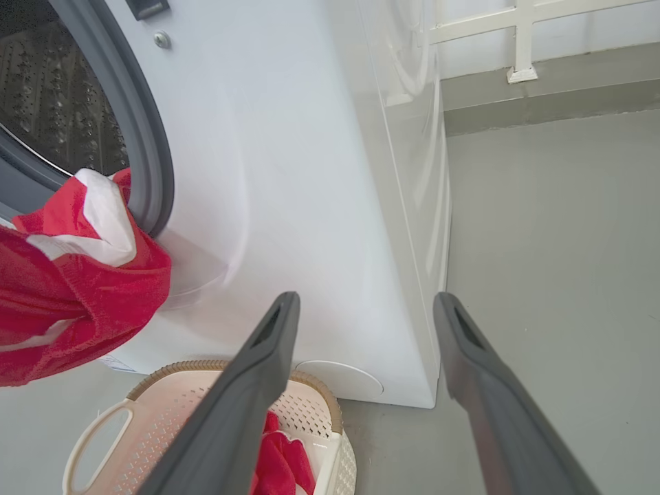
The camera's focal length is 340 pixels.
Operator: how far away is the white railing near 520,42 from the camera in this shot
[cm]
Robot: Roughly 92.8 cm from the viewpoint.
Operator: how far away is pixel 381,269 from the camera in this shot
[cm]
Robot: Roughly 25.3 cm from the viewpoint.
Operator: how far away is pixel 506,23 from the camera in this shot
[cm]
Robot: Roughly 92.2 cm from the viewpoint.
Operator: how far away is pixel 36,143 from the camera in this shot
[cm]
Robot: Roughly 45.1 cm from the viewpoint.
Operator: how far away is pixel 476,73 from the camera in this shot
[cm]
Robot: Roughly 109.5 cm from the viewpoint.
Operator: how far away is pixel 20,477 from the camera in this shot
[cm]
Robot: Roughly 58.8 cm from the viewpoint.
